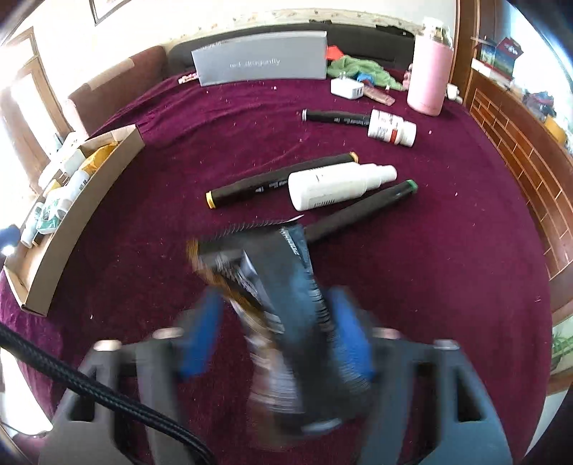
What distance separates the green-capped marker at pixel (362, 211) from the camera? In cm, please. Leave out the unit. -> 15.3
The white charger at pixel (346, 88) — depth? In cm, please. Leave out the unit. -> 28.2
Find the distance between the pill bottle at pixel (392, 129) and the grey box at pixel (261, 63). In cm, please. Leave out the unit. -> 30.5
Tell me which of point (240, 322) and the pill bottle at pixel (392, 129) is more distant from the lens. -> pill bottle at pixel (392, 129)
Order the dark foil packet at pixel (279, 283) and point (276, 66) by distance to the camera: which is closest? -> dark foil packet at pixel (279, 283)
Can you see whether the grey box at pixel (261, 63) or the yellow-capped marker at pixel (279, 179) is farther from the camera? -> grey box
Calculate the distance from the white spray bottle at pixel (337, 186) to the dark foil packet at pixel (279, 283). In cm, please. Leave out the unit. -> 9.0
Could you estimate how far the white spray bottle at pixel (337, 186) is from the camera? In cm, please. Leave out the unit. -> 15.3
